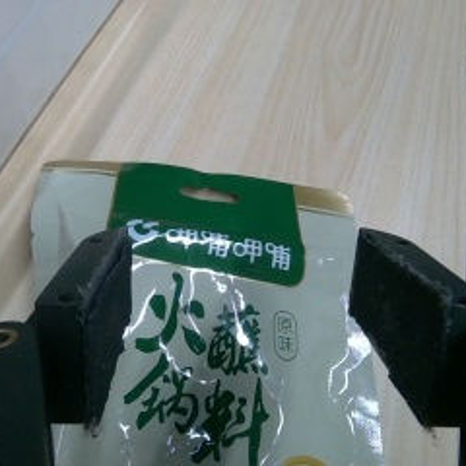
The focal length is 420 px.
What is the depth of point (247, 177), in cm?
17.8
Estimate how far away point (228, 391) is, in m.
0.133
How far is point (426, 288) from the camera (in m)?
0.076
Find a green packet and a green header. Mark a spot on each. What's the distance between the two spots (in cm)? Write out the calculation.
Green packet: pixel (243, 381), depth ≈ 13.5 cm
Green header: pixel (235, 237), depth ≈ 15.6 cm
Gap in the image plane ≈ 4.6 cm
Depth gap = 15.6 − 13.5 = 2.1 cm
Straight-line distance = √(gap in the image plane² + depth gap²) = √(4.6² + 2.1²) = 5.1 cm
